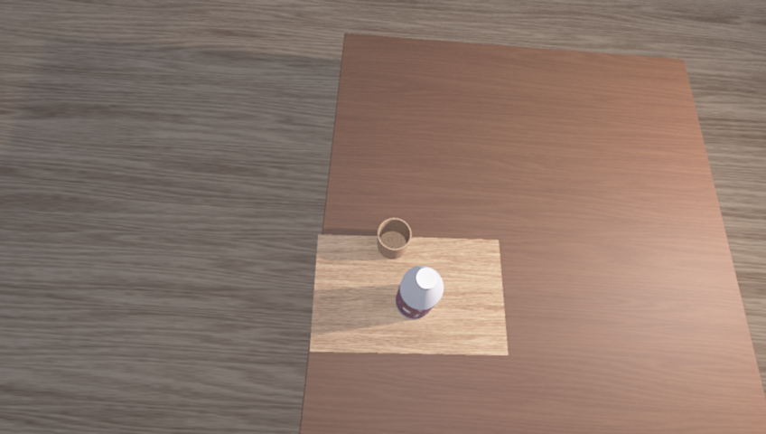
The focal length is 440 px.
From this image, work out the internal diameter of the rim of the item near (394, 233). 55 mm
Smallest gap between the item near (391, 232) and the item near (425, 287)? 49 mm
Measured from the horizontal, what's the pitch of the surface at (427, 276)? 0 deg
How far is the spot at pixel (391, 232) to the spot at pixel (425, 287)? 228 mm
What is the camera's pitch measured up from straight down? 21 deg
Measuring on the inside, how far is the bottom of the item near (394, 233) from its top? 61 mm
